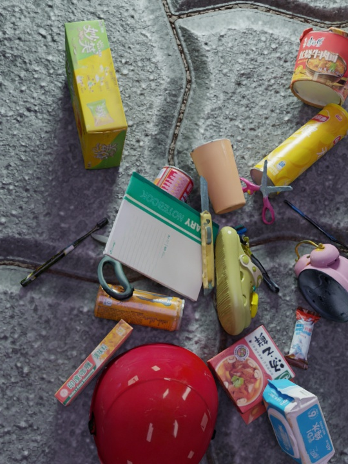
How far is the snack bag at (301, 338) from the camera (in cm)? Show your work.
Opposite edges: (309, 310), (295, 366)
Physical span parallel to the image plane ≈ 10.1 cm
Apparent span = sqrt((309 - 295)^2 + (366 - 310)^2) = 58 px
Focal length ≈ 590 px
Depth = focal length * physical span / apparent span = 590 * 10.1 / 58 = 102.7 cm
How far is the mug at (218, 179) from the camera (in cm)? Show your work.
Opposite edges: (208, 142), (231, 211)
Physical span parallel to the image plane ≈ 13.3 cm
Apparent span = sqrt((231 - 208)^2 + (211 - 142)^2) = 73 px
Depth = focal length * physical span / apparent span = 590 * 13.3 / 73 = 107.5 cm
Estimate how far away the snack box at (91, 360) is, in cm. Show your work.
Opposite edges: (128, 323), (59, 402)
Physical span parallel to the image plane ≈ 16.8 cm
Apparent span = sqrt((128 - 59)^2 + (402 - 323)^2) = 105 px
Depth = focal length * physical span / apparent span = 590 * 16.8 / 105 = 94.4 cm
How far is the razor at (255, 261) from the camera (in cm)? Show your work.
Opposite edges: (237, 225), (275, 293)
Physical span parallel to the image plane ≈ 14.1 cm
Apparent span = sqrt((275 - 237)^2 + (293 - 225)^2) = 78 px
Depth = focal length * physical span / apparent span = 590 * 14.1 / 78 = 106.7 cm
